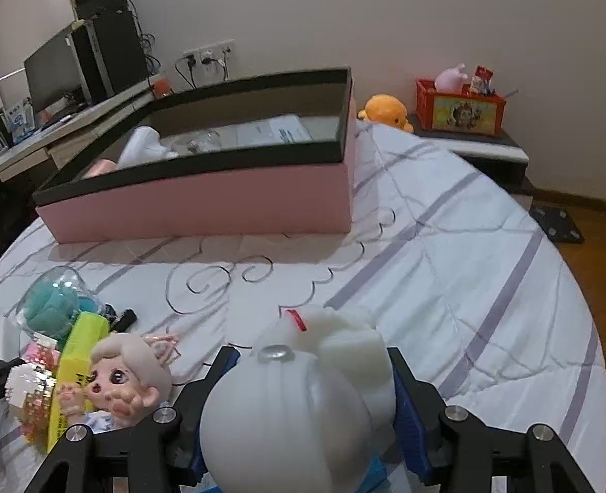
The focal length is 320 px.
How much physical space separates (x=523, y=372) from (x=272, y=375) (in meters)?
0.108

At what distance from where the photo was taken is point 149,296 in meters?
0.170

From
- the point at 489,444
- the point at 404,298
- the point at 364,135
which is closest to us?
the point at 489,444

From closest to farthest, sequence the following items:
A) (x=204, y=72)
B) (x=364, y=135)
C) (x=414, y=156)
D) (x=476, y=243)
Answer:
(x=476, y=243), (x=414, y=156), (x=364, y=135), (x=204, y=72)

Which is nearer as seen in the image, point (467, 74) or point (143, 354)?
point (143, 354)

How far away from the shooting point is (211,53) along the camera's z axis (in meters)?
1.126

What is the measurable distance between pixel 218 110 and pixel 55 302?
0.991ft

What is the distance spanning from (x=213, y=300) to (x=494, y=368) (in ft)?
0.460

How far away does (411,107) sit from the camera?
118.5 cm

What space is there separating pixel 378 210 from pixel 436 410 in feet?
0.467

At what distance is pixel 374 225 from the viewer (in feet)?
0.614

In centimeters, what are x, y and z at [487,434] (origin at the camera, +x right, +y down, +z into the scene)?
(4.7, 4.6, 5.9)

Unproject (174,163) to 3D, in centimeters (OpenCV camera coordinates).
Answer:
(-7.6, -5.0, 17.2)

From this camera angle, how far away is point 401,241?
0.567ft

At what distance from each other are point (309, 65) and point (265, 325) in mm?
1265

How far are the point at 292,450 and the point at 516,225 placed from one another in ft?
0.630

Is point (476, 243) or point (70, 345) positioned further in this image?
point (476, 243)

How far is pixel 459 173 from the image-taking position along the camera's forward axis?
0.728 feet

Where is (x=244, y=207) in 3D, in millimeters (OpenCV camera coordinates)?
(-35, -23, 186)

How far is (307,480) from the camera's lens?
2.22 inches

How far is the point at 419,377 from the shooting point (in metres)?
0.112

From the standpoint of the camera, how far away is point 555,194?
1.254m
